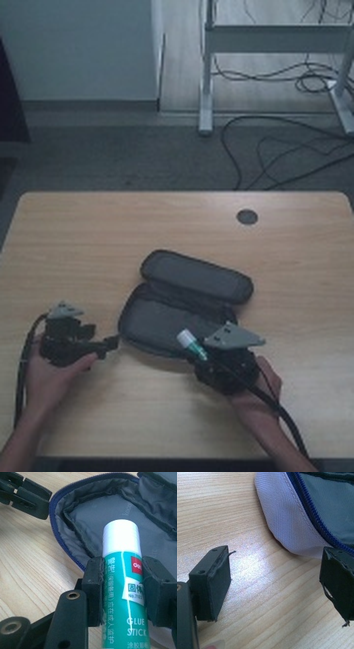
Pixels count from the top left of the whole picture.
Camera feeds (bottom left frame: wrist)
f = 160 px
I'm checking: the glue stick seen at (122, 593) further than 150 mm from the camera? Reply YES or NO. NO
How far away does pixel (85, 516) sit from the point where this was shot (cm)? Maybe 21.1 cm.
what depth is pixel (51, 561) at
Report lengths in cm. Approximately 18.9 cm.
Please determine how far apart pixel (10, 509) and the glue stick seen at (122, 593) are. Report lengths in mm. Somewhere around 250 mm.
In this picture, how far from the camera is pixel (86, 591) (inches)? It's about 3.0 in away.
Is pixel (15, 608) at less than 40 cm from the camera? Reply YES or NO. YES
